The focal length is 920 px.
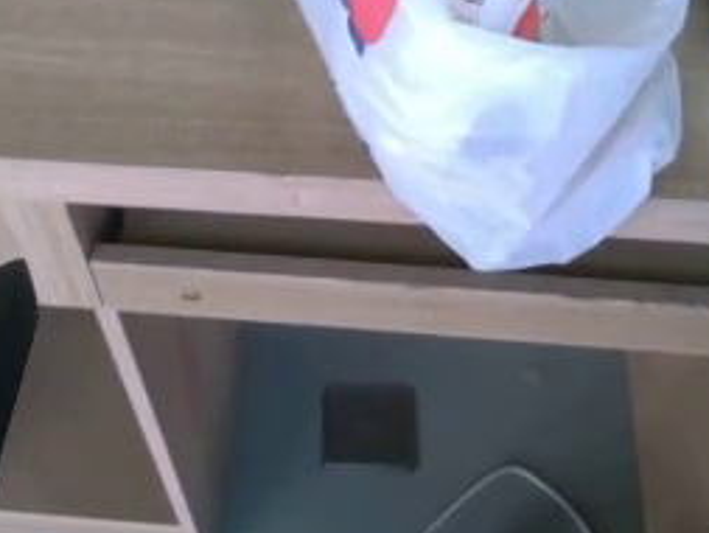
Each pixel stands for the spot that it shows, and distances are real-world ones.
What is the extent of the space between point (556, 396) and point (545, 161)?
0.788 m

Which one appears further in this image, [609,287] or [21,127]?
[609,287]

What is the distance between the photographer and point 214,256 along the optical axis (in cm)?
49.9

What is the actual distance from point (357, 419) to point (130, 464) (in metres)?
0.281

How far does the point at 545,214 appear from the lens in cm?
36.7

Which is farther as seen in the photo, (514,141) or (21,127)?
(21,127)

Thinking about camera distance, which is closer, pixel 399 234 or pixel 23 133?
pixel 23 133

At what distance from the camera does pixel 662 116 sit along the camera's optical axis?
40.3 cm

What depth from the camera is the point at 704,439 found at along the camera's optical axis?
85.7 cm

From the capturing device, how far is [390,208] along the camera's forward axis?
418 mm

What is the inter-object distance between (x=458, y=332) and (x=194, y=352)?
13.19 inches

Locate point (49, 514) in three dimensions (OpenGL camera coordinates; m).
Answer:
(-0.300, -0.244, -0.871)

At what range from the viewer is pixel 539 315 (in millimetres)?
508

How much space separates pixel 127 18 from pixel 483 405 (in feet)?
2.403

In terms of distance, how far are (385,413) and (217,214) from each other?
62.0cm

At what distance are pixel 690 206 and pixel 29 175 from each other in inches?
11.53

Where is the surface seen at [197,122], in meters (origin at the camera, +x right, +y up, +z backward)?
(-0.073, 0.065, -0.425)

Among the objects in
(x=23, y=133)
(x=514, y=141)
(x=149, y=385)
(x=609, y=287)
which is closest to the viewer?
(x=514, y=141)

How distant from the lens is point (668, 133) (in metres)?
0.403

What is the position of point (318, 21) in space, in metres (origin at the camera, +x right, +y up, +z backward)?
(-0.015, 0.092, -0.357)

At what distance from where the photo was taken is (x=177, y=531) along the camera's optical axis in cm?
88.9

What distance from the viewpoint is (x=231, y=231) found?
504 millimetres

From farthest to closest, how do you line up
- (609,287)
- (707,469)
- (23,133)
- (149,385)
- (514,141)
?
1. (707,469)
2. (149,385)
3. (609,287)
4. (23,133)
5. (514,141)
